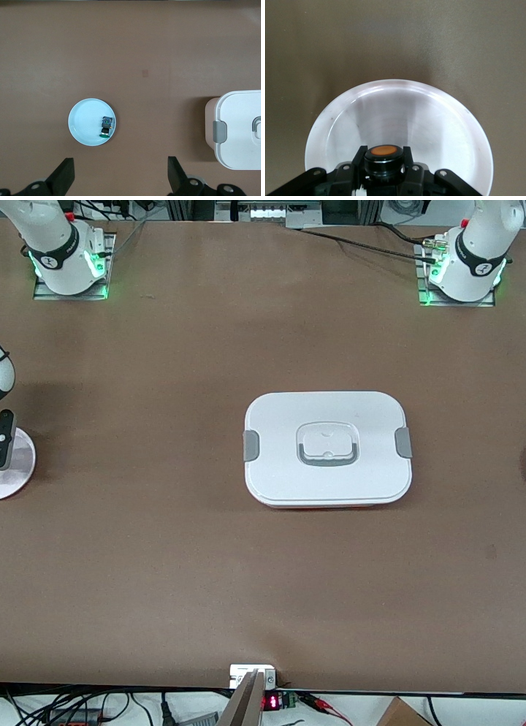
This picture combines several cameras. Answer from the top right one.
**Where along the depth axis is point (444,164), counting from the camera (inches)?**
The depth is 6.5 in.

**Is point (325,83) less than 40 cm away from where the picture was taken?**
yes

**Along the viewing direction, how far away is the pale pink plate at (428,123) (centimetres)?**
It's roughly 15.7 cm from the lens.

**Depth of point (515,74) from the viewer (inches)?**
Close to 5.8 in.

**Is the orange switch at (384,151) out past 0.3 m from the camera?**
no

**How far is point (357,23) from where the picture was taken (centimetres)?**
14.9 cm from the camera.

